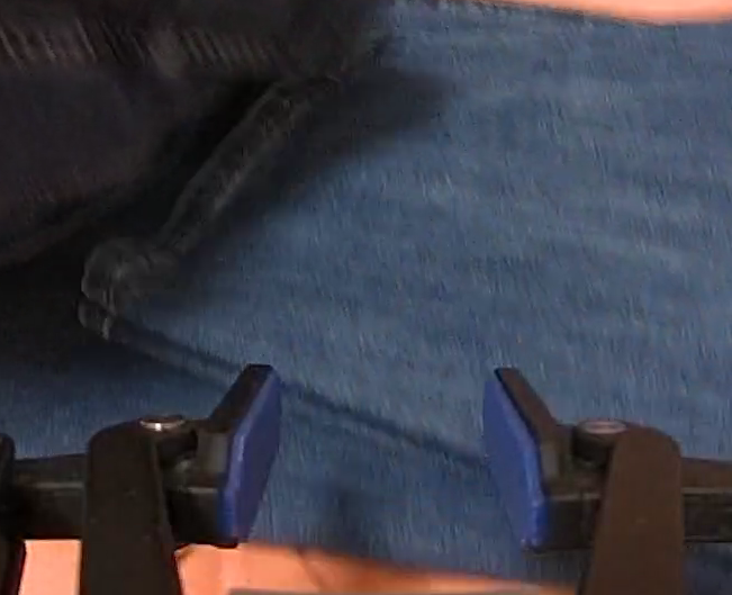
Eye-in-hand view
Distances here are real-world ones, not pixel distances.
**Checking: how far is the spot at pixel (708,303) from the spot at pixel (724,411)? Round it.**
Looks like 4cm.

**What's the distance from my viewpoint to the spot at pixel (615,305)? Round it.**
24cm or so.

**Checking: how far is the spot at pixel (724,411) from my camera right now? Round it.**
Roughly 21cm.

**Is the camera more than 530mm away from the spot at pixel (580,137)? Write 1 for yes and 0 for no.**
0

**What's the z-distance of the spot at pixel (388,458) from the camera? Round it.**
It's roughly 23cm from the lens.

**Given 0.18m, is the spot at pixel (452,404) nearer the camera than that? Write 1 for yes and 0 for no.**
0

